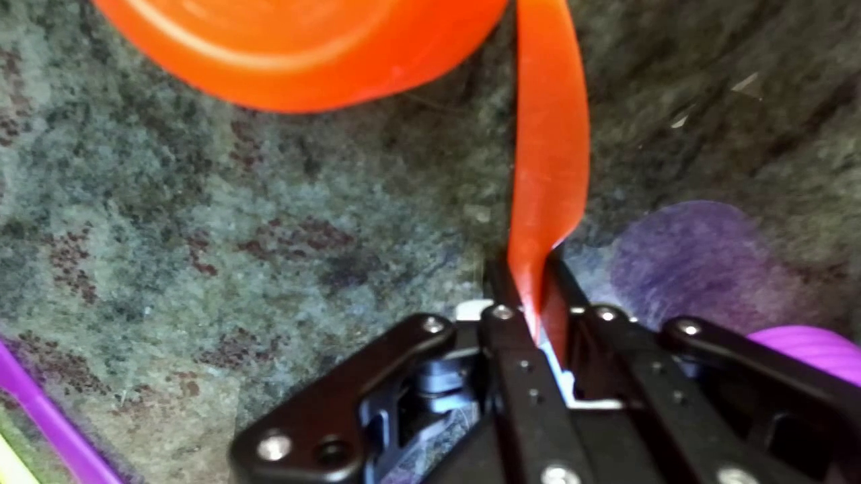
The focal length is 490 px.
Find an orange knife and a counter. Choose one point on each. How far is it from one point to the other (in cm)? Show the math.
Orange knife: at (551, 134), depth: about 14.8 cm
Counter: at (302, 215), depth: about 16.8 cm
Difference across the image: about 8.3 cm
Depth difference = 16.8 - 14.8 = 2.0 cm
Distance = sqrt(difference across the image^2 + depth difference^2) = sqrt(8.3^2 + 2.0^2) = 8.5 cm
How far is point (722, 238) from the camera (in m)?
0.160
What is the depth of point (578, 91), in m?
0.142
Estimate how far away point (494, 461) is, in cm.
8.2
